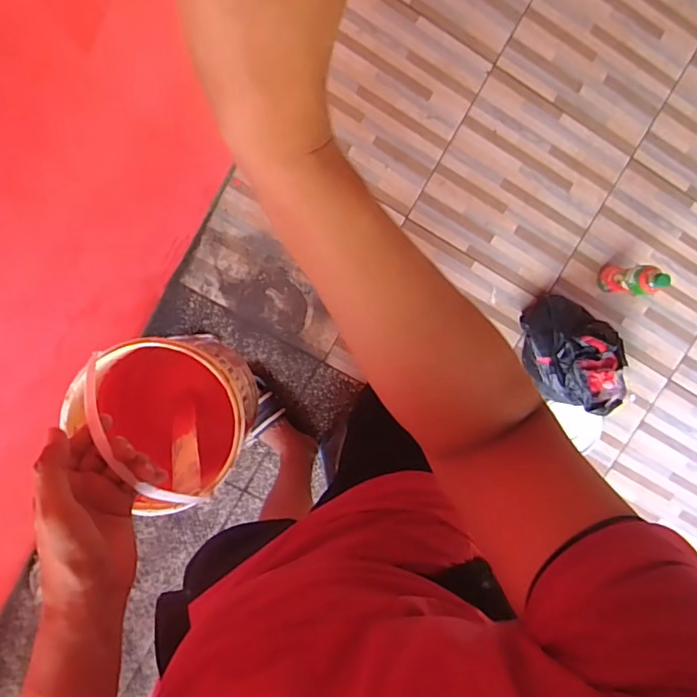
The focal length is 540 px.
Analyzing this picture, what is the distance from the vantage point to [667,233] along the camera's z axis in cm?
137.6

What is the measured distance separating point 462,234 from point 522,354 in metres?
0.340

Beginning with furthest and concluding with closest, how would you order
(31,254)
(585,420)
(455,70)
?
1. (585,420)
2. (455,70)
3. (31,254)

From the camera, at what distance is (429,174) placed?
4.347 feet

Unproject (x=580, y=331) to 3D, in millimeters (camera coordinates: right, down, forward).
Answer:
(529, -39, 1230)

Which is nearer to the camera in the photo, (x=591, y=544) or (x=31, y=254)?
(x=591, y=544)

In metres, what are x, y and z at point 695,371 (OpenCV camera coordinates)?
(0.919, 0.061, 1.427)

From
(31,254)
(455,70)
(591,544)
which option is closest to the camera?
(591,544)

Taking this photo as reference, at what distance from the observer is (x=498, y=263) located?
1366mm

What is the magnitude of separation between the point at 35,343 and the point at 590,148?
4.260ft

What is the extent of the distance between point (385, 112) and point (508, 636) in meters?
1.253

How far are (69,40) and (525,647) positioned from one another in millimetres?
531

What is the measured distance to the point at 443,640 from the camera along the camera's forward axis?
301 millimetres

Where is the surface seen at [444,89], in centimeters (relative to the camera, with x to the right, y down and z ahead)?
(23.1, -62.5, 130.3)

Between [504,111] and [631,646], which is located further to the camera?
[504,111]

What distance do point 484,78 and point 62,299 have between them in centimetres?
109.7

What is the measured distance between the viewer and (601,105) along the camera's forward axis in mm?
1348

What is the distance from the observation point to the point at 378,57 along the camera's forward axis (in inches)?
50.82

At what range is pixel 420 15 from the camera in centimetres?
127.7

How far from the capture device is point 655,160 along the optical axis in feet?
4.482

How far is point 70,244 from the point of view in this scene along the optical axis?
0.634 metres

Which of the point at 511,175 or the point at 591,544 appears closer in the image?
the point at 591,544

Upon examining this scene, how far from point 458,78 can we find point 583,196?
42.7 centimetres
